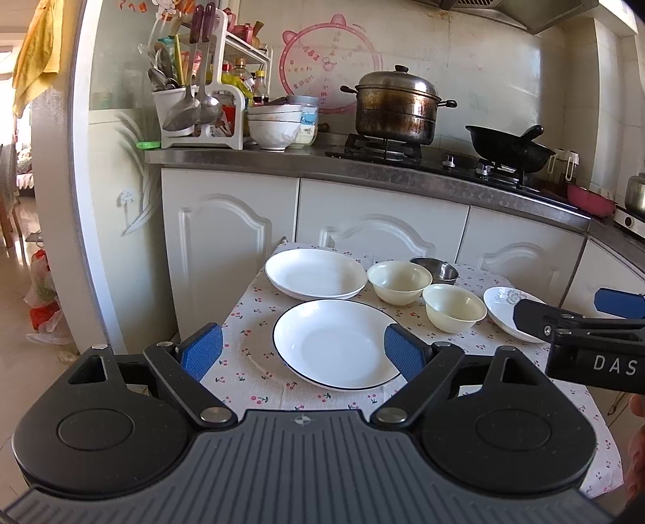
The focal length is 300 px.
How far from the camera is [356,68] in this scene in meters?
0.936

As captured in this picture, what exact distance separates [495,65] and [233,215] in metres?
1.093

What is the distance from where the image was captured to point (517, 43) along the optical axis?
0.726 m

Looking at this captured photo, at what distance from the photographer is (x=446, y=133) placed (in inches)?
37.69

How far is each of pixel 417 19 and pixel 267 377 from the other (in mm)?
1215

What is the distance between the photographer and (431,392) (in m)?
0.066

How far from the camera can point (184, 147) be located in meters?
0.686

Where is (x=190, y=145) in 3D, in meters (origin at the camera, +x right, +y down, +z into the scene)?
(-0.301, -0.276, 0.683)

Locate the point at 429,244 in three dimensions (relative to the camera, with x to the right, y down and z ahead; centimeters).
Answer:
(28.3, -2.2, 65.7)

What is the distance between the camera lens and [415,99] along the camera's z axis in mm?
678

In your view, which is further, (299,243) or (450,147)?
(450,147)

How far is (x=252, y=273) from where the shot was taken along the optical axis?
0.775 meters

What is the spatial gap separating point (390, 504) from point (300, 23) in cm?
126.8

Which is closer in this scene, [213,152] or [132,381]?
[132,381]

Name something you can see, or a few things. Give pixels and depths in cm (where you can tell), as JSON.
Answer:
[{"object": "steel bowl", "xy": [437, 268]}, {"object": "steamer pot", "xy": [397, 107], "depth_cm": 69.9}, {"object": "cherry-print cloth", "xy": [258, 387], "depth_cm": 29.0}, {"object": "black-rimmed white plate", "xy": [337, 343], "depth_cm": 36.9}, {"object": "plain white plate", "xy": [315, 274], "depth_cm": 51.8}, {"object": "black wok", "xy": [510, 151], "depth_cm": 63.2}]

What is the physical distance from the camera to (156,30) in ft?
1.742

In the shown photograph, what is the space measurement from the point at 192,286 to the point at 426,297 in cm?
66.6

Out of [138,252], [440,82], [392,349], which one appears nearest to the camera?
[392,349]
